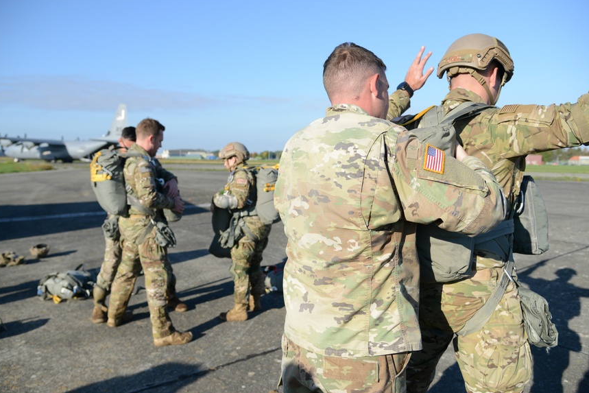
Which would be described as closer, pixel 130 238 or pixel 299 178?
pixel 299 178

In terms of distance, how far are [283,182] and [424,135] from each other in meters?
0.69

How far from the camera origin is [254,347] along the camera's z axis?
436 cm

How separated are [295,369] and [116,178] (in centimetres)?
354

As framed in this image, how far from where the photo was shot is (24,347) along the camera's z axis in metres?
4.42

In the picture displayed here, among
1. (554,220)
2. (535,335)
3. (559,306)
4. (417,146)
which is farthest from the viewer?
(554,220)

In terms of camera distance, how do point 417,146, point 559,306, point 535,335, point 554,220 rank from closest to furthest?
point 417,146, point 535,335, point 559,306, point 554,220

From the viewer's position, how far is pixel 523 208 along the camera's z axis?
2.59 m

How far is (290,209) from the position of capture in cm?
198

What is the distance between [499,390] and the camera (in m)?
2.19

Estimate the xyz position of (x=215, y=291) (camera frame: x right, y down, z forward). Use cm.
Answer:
(-113, 136, 618)

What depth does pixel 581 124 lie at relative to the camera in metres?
1.97

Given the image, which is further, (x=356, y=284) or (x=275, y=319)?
(x=275, y=319)

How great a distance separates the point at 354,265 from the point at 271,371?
8.09ft

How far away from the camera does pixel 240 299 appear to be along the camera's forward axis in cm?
507

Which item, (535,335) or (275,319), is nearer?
(535,335)

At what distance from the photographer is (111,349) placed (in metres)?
4.35

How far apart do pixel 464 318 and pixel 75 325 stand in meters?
4.43

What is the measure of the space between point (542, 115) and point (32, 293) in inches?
255

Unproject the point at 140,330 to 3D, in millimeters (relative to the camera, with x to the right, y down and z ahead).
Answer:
(-1720, 1505, 4818)

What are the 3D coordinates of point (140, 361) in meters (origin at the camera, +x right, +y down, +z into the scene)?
(-1.46, 1.57, 4.08)

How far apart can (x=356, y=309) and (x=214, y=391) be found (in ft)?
7.33

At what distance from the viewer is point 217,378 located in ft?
12.3
